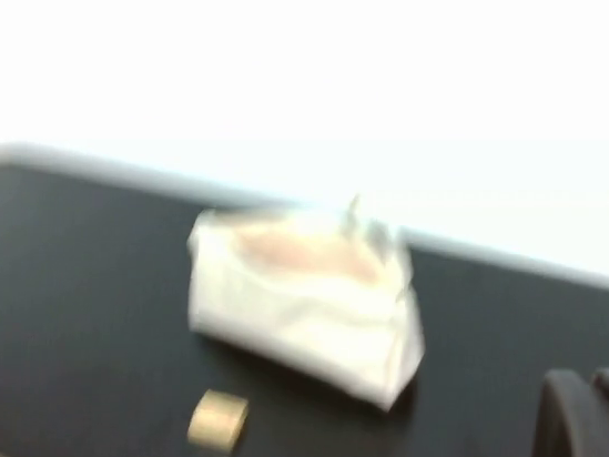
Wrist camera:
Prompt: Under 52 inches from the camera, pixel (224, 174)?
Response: yes

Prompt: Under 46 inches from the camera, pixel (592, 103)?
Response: yes

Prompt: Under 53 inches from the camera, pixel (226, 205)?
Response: yes

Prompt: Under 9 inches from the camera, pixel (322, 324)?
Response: no

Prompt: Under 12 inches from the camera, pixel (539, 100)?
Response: no

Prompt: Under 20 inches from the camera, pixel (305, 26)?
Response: no

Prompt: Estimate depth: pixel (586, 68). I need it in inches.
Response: approximately 22.7 inches

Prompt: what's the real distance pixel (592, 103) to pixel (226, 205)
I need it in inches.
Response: approximately 14.1 inches

